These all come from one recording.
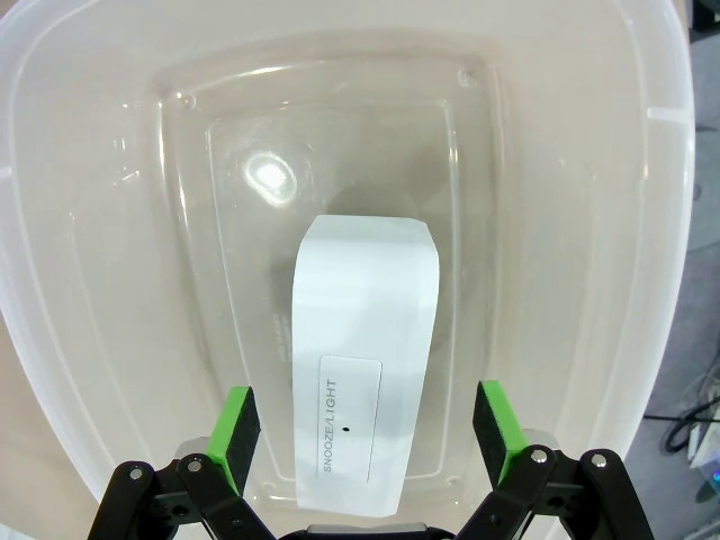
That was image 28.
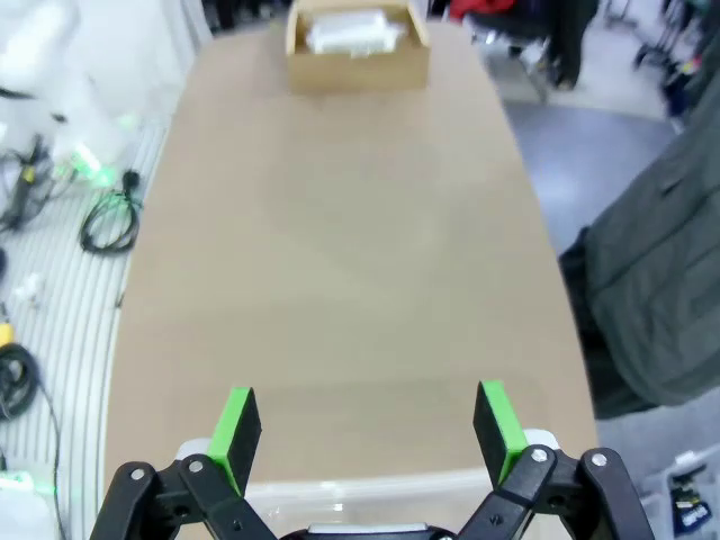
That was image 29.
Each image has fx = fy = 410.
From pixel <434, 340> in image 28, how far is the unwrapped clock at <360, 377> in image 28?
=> approximately 8.5 centimeters
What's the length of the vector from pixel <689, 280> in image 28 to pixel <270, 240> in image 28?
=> approximately 159.7 centimeters
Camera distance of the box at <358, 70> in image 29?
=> approximately 63.9 centimeters
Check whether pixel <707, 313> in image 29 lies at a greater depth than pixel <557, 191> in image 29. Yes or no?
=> no
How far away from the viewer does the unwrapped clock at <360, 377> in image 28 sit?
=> approximately 13.9 centimeters
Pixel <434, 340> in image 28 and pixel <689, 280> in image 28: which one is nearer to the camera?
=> pixel <434, 340> in image 28
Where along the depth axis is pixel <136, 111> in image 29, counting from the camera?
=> approximately 183.8 centimeters
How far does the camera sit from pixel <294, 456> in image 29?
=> approximately 41.0 centimeters
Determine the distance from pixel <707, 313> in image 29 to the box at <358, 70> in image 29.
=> approximately 64.1 centimeters
